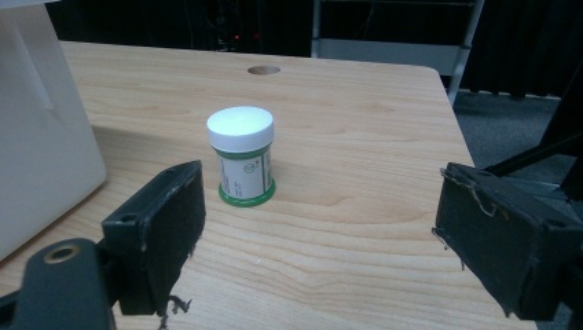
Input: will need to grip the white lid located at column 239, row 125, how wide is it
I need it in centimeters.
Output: about 3.8 cm
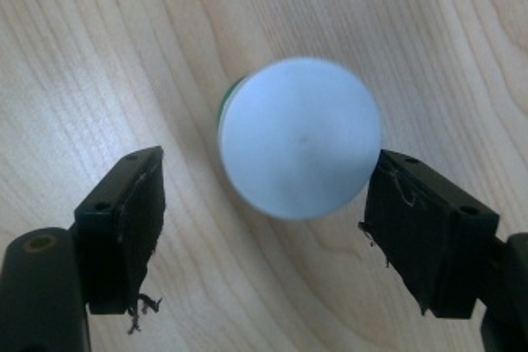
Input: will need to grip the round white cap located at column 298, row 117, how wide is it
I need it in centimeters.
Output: about 4.0 cm
